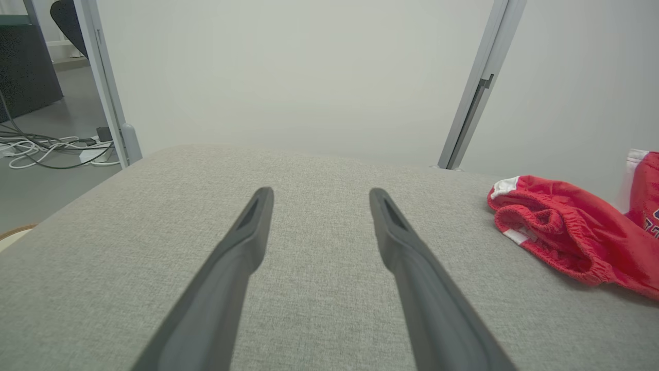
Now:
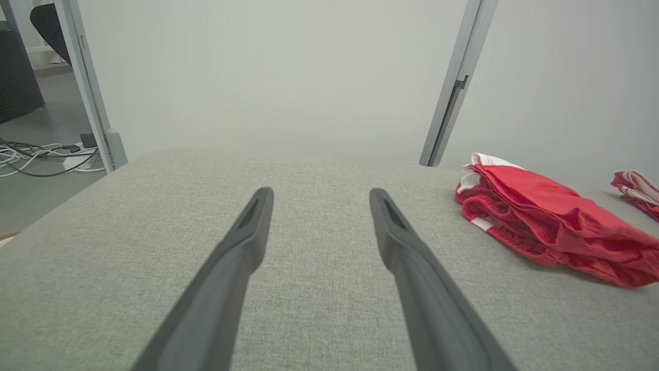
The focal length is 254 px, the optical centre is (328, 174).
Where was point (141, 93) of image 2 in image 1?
[156, 88]
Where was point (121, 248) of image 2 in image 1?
[131, 252]
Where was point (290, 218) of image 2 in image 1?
[307, 224]
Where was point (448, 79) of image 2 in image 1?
[472, 78]
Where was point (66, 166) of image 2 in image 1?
[82, 159]
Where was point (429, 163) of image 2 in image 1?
[448, 165]
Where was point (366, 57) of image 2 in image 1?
[386, 54]
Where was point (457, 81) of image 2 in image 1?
[481, 80]
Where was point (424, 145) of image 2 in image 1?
[443, 146]
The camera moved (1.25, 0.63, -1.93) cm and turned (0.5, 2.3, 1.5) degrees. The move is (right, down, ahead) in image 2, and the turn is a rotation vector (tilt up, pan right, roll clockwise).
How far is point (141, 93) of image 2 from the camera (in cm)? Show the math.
Same point in image 1: (156, 88)
Lens distortion: small
Corrected for the turn = (156, 88) rotated by (-0.5, -2.3, -1.5) degrees = (139, 93)
Parallax in x = 139 − 141 = -2 px, too small to triangulate
Depth ≈ 73.8 cm
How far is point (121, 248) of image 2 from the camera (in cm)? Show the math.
Same point in image 1: (131, 252)
Lens distortion: too large to triangulate
Depth ≈ 23.6 cm
